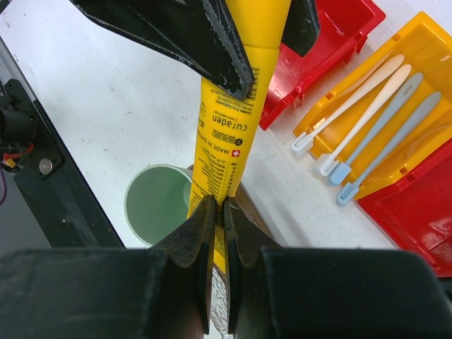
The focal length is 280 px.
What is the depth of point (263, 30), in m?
0.101
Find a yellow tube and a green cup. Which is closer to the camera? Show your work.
Yellow tube: at (228, 123), depth: about 11.9 cm
Green cup: at (157, 194), depth: about 33.9 cm
Comparison: 11.9 < 33.9
Closer to the camera: yellow tube
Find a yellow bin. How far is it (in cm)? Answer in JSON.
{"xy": [424, 44], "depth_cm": 30.2}
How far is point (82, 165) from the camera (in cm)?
49.9
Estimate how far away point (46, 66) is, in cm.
51.7
